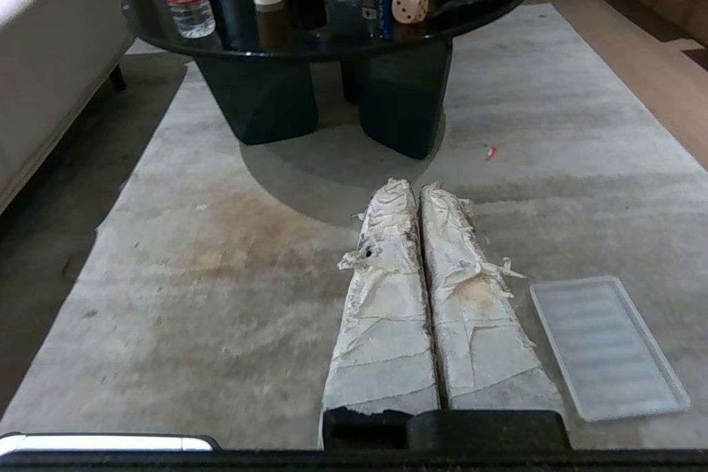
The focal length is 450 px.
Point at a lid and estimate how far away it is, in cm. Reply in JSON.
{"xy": [609, 348], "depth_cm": 79.9}
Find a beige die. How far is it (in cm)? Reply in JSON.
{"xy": [410, 3], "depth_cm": 76.6}
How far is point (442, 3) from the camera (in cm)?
87.2
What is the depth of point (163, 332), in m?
0.874
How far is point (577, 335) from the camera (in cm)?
82.0
